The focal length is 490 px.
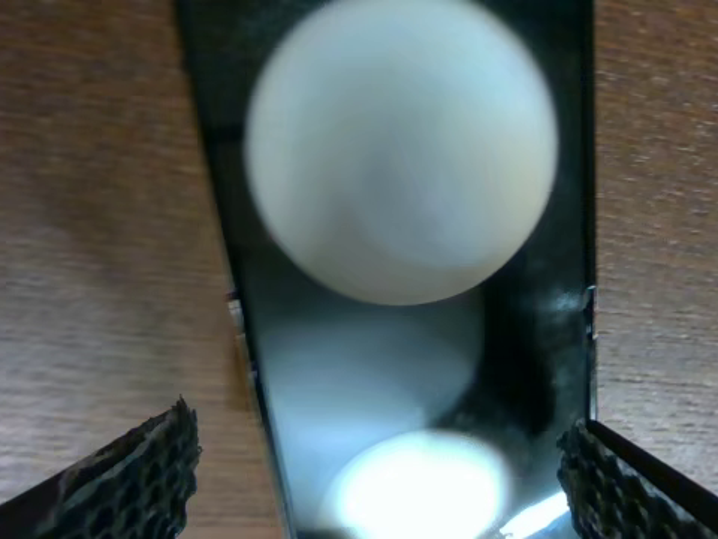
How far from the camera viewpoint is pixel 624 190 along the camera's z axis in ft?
0.319

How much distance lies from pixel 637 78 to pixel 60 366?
0.133 meters

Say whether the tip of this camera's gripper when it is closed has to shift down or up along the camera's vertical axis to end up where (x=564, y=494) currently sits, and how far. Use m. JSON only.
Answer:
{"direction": "down", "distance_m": 0.018}

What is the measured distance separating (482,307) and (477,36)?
5.2 centimetres

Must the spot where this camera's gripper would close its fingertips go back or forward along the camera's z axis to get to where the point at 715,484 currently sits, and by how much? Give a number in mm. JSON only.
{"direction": "forward", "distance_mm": 19}

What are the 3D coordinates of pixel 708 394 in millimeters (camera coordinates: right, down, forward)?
(82, 29, 108)

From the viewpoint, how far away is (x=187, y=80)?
0.301 ft

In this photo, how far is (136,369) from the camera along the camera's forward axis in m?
0.107

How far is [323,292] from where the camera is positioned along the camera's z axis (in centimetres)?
9.8

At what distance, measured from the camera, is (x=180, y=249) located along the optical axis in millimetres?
101

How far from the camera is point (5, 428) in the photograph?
0.363 ft

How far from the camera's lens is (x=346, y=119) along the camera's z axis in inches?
3.53

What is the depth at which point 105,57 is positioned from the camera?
0.302ft

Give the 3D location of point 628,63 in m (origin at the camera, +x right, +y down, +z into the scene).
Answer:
(0.053, -0.040, 0.091)

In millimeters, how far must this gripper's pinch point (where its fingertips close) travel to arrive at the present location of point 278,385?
26

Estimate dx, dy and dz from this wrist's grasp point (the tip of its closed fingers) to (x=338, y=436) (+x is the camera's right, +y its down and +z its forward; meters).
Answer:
(-0.009, 0.003, 0.011)

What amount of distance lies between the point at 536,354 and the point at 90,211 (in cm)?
9.6

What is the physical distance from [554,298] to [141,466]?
0.269 feet

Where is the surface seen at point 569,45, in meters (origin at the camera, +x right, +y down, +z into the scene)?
(0.039, -0.042, 0.088)

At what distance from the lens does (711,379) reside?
10.7 cm
